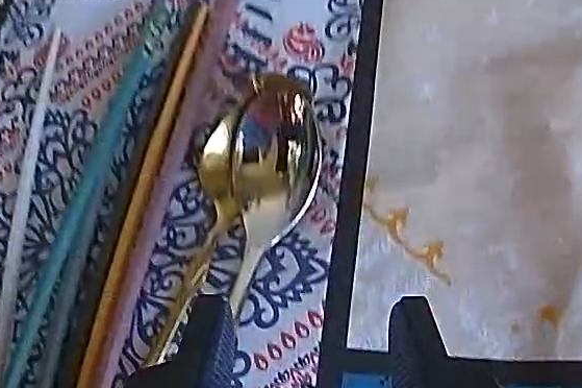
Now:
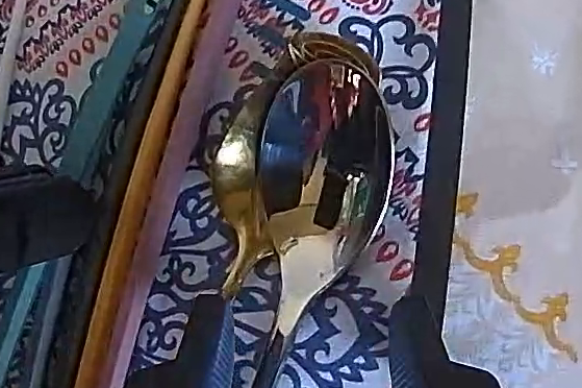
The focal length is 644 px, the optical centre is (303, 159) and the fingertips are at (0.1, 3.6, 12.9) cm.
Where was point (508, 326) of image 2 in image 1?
[401, 261]
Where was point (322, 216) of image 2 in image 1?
[274, 187]
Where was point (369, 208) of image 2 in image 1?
[305, 188]
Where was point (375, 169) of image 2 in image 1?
[308, 164]
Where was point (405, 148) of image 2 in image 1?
[330, 149]
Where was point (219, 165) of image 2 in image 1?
[204, 161]
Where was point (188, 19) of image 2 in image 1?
[181, 67]
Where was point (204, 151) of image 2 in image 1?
[193, 156]
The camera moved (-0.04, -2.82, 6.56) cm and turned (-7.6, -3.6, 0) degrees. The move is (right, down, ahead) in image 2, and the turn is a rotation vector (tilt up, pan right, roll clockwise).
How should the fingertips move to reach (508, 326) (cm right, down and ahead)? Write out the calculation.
Match in image 1: (401, 261)
Lens distortion: noticeable, but triangulation still works here
Without the rotation = (401, 261) rotated by (7.6, 3.6, 0) degrees = (441, 175)
Shift in y = 175 − 326 = -151 px
Pixels from centre = 175 − 159 = 16 px
Depth = (focal length × move down − pixels from centre × move ahead) ÷ shift = (644 × (-2.82) − 16 × 6.56) ÷ (-151) = (-1816.08 − 104.96) ÷ (-151) = -1921.04 ÷ (-151) = 12.7 cm
Right of the camera ≈ 4.3 cm
Down from the camera ≈ 3.5 cm
From the fingertips = (right, down, depth) − fingertips = (4.3, 3.5, 12.7) − (0.1, 3.6, 12.9) = (4.2, -0.1, -0.2) cm
Between the fingers? maybe
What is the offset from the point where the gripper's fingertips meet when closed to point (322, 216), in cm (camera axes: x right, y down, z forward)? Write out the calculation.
Match in image 1: (274, 187)
Lens distortion: small
Without the rotation = (274, 187) rotated by (7.6, 3.6, 0) degrees = (315, 101)
Shift in y = 101 − 216 = -115 px
Pixels from centre = 101 − 159 = -58 px
Depth = (focal length × move down − pixels from centre × move ahead) ÷ shift = (644 × (-2.82) − (-58) × 6.56) ÷ (-115) = (-1816.08 − (-380.48)) ÷ (-115) = -1435.6 ÷ (-115) = 12.5 cm
Right of the camera = (x − centre x) × depth ÷ focal length = (322 − 303) × 12.5 ÷ 644 = 0.4 cm
Down from the camera = (y − centre y) × depth ÷ focal length = (216 − 159) × 12.5 ÷ 644 = 1.1 cm
From the fingertips = (right, down, depth) − fingertips = (0.4, 1.1, 12.5) − (0.1, 3.6, 12.9) = (0.3, -2.5, -0.4) cm
Between the fingers? no
